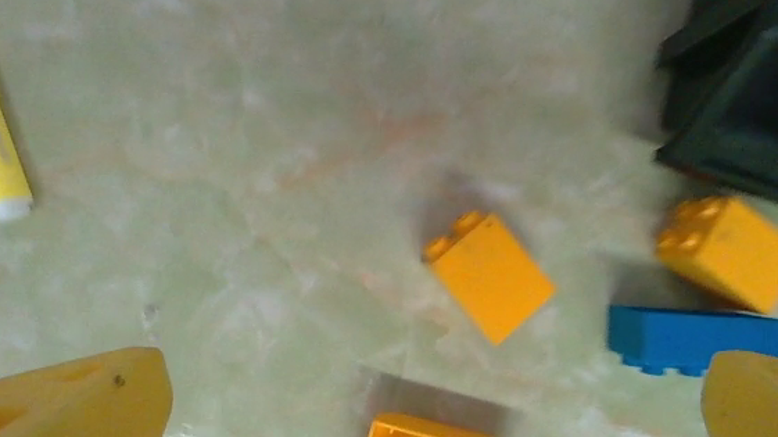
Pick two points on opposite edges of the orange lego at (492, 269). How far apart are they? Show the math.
Physical span ≈ 3.2 cm
Opposite edges: (456, 300), (520, 247)
Span in pixels = sqrt((520 - 456)^2 + (300 - 247)^2) = 83 px
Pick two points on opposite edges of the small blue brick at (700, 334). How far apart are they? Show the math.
Physical span ≈ 2.5 cm
Opposite edges: (698, 377), (702, 311)
Span in pixels = sqrt((702 - 698)^2 + (377 - 311)^2) = 66 px
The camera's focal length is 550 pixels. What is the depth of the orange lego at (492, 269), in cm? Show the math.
Depth = focal length * physical span / span in pixels = 550 * 3.2 / 83 = 21.2 cm
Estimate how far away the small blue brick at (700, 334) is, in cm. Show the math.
Depth = focal length * physical span / span in pixels = 550 * 2.5 / 66 = 20.8 cm
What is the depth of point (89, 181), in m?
0.219
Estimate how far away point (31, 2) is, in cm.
22.5
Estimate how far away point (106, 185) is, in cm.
21.9
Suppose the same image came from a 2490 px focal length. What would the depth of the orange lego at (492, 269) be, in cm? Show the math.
Depth = focal length * physical span / span in pixels = 2490 * 3.2 / 83 = 96.0 cm
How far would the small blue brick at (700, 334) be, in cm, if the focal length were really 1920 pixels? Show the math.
Depth = focal length * physical span / span in pixels = 1920 * 2.5 / 66 = 72.7 cm
